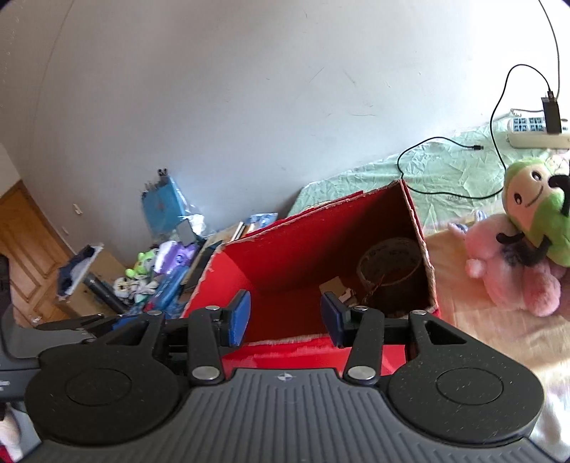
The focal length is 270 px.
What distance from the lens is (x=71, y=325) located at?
141mm

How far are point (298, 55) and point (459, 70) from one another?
38.6 cm

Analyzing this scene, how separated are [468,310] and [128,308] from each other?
1.029 meters

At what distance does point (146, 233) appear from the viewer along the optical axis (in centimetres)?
117.0

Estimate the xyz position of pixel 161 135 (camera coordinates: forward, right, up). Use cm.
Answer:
(79.5, -42.6, 32.5)

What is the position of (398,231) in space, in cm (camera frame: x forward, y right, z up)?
(32.2, 14.4, 0.0)

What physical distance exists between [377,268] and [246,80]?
570 millimetres

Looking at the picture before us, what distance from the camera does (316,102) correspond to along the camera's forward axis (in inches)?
23.74

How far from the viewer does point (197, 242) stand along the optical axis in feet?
2.851

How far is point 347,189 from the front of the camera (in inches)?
24.08

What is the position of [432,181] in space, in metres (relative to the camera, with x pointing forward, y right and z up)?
(0.453, 0.282, 0.095)

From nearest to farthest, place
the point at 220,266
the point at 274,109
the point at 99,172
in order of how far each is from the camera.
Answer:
the point at 220,266
the point at 274,109
the point at 99,172

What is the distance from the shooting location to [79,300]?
0.862m

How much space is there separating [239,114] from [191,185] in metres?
0.337

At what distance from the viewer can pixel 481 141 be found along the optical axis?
0.448m

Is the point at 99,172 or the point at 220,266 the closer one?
the point at 220,266

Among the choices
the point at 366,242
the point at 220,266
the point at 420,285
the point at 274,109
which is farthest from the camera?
the point at 274,109

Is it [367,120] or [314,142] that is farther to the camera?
[314,142]

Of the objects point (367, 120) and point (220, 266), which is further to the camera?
point (367, 120)

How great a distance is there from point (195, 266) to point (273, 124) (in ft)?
1.414

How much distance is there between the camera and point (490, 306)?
22.3 centimetres

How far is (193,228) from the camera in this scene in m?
0.882

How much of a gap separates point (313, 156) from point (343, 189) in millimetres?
145
